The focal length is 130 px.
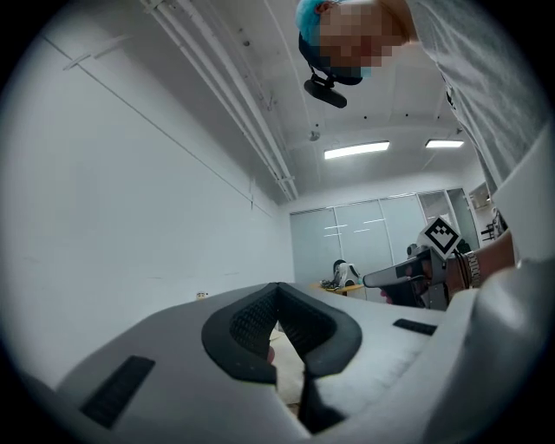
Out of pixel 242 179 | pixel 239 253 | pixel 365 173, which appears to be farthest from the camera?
pixel 365 173

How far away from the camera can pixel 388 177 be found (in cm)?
266.3

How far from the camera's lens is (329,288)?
70.16 inches

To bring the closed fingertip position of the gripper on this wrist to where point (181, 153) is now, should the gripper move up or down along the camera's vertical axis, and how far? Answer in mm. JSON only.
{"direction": "up", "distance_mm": 664}

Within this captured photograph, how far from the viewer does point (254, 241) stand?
1.993m

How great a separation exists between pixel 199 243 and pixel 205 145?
3.619 feet

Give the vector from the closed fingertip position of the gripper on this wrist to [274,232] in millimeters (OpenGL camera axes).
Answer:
(-51, -223, -2739)

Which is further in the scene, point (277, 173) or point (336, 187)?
point (336, 187)

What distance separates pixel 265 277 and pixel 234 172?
1.746 m

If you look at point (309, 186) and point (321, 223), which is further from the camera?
point (309, 186)

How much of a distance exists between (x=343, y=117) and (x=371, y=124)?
2.160 feet

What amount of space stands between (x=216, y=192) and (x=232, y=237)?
0.552 metres

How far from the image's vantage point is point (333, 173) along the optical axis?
10.511ft

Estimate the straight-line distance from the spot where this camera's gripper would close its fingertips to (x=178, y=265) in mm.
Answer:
1075

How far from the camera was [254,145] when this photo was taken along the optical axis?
1688 millimetres

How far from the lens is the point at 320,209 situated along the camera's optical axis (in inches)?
121.81

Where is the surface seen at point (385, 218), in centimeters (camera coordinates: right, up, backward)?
(249.7, 3.0, -248.9)

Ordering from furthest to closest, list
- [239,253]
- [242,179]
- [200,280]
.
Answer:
[242,179] > [239,253] > [200,280]

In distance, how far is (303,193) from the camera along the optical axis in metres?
3.346

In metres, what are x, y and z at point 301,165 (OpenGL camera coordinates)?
(0.662, 1.467, -3.289)

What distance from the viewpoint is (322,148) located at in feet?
8.746

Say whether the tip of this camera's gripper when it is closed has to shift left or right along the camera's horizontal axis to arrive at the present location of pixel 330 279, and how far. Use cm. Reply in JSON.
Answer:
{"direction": "right", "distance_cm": 117.2}

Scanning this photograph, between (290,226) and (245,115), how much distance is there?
8.196 ft

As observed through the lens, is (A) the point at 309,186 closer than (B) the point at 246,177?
No

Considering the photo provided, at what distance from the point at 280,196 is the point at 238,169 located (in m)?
1.818

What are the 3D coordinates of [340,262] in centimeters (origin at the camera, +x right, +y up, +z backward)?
(107.6, -71.0, -201.8)

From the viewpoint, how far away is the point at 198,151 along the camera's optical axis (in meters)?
1.152
